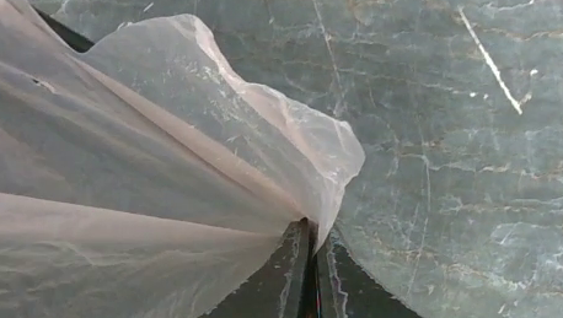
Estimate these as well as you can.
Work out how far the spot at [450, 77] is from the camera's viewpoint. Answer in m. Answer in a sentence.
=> The camera is 0.295 metres from the spot at [450, 77].
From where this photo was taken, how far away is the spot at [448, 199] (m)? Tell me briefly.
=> 0.292 metres from the camera.
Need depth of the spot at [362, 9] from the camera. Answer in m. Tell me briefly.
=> Looks like 0.309 metres.
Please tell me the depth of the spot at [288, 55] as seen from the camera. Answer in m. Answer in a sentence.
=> The spot at [288, 55] sits about 0.318 metres away.
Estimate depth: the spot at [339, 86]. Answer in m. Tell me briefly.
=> Maybe 0.310 metres.
